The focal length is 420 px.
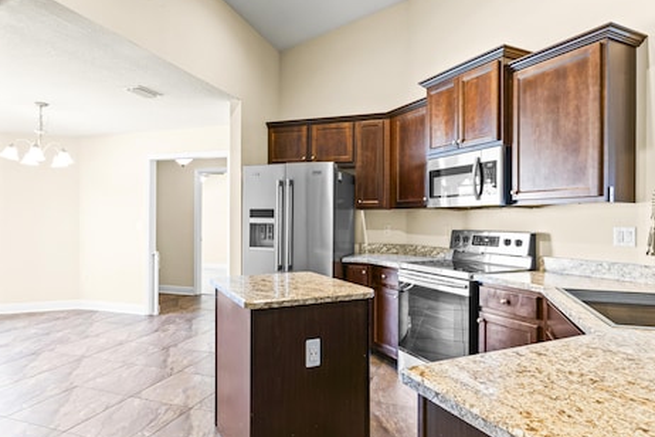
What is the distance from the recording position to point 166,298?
21.8 ft

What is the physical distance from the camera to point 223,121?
513 cm

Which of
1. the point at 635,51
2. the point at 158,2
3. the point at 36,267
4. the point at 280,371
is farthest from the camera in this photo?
the point at 36,267

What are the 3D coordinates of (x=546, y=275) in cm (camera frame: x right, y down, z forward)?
(139, 36, 271)

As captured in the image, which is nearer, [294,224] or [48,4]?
[48,4]

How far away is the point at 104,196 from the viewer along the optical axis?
575cm

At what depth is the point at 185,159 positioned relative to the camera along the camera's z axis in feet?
18.4

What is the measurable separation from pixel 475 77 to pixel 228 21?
2.37 m

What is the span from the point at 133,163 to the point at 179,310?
6.94ft

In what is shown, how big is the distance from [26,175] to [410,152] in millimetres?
5074

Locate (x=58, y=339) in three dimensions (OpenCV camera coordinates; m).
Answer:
(-2.84, 1.28, 4.36)

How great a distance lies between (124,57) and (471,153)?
8.61 ft

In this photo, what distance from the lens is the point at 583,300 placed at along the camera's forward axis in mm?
2014

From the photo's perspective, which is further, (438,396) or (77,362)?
(77,362)

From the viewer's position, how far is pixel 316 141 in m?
4.44

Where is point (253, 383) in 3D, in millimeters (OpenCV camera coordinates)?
(-332, 733, 1860)

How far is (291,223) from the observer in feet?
13.0

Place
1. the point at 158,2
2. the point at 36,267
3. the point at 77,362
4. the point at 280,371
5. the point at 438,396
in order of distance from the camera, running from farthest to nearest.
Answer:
1. the point at 36,267
2. the point at 77,362
3. the point at 158,2
4. the point at 280,371
5. the point at 438,396

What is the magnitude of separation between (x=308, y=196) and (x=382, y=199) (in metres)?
0.76

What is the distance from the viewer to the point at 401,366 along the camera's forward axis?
338cm

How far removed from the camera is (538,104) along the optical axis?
8.66ft

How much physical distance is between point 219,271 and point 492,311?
19.0 feet
